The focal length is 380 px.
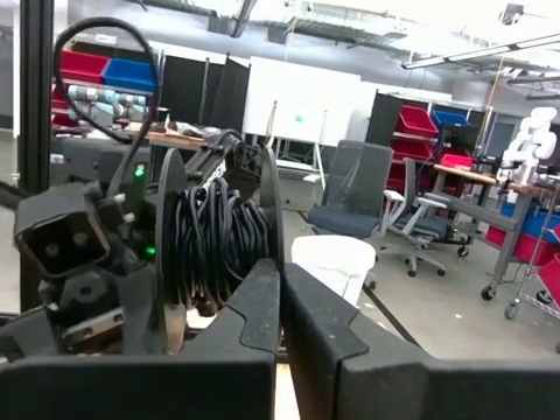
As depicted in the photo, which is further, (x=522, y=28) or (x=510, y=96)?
(x=510, y=96)

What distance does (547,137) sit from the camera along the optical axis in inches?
119.43

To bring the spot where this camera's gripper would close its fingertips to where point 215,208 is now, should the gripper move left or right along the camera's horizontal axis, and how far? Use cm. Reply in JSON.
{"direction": "left", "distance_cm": 2.1}

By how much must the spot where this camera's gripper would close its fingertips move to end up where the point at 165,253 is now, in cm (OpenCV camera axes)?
(-3.5, -0.6, 0.4)

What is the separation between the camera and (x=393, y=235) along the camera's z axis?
402.7 centimetres

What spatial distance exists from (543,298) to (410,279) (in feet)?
3.097

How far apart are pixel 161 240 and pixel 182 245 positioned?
0.011 metres

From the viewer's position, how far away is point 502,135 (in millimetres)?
5066

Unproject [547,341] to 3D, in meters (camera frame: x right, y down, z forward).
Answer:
(1.844, 0.911, 2.776)

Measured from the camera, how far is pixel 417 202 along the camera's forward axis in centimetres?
356.2

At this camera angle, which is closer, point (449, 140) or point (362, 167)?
point (362, 167)

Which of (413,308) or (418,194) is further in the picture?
(418,194)

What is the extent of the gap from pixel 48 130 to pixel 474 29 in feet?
18.081

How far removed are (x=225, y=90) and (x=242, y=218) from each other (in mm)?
4223

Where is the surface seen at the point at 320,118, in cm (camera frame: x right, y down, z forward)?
(50.6, -118.7, 497.1)

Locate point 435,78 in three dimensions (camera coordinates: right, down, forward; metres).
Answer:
(2.226, -1.894, 5.665)

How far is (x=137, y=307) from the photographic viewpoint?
0.679 ft

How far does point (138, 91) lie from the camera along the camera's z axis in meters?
3.697

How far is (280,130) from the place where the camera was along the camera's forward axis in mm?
4916

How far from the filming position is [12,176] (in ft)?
13.355

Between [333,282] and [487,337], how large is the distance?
1.471m

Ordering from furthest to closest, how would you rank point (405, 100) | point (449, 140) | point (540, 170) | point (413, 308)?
1. point (405, 100)
2. point (449, 140)
3. point (540, 170)
4. point (413, 308)

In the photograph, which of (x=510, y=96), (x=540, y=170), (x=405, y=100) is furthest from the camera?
(x=510, y=96)

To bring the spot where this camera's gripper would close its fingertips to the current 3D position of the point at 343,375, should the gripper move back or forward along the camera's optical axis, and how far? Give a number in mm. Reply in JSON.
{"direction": "back", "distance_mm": 51}

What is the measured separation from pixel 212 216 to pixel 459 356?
2.661 m

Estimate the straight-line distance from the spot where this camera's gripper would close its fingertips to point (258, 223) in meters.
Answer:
0.021

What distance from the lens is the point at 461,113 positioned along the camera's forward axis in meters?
4.958
